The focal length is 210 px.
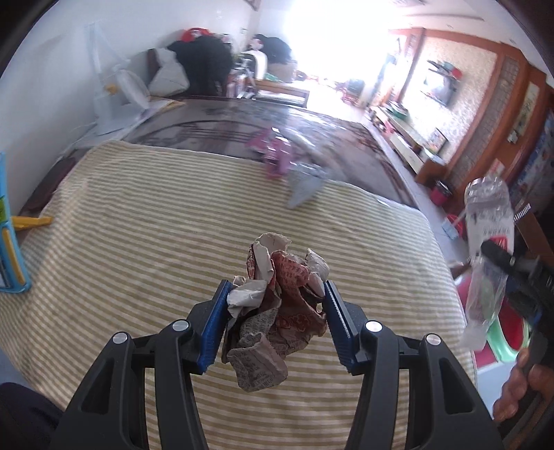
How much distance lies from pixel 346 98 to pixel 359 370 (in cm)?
517.8

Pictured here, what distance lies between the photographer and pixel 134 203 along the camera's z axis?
256 millimetres

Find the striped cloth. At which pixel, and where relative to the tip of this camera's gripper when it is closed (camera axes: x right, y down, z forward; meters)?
(139,215), offset (-0.187, -0.059, 0.114)

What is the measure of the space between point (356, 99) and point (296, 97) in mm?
3168

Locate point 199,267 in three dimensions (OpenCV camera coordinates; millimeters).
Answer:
(-83, 37, 217)

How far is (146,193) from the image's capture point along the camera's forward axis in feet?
0.89

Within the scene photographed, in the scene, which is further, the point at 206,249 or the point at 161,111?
the point at 161,111

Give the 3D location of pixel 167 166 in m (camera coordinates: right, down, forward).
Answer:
(-0.189, -0.113, 0.319)

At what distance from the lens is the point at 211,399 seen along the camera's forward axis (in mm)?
136

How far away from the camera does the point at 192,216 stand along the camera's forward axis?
262mm

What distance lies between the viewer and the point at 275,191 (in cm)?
32.1

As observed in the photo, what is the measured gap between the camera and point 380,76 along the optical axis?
11.090 feet

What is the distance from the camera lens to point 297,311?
101 mm

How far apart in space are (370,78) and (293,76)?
2.32 metres

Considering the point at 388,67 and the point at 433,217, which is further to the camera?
the point at 388,67

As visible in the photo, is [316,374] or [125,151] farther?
[125,151]

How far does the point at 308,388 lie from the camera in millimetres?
156

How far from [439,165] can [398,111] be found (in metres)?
1.47
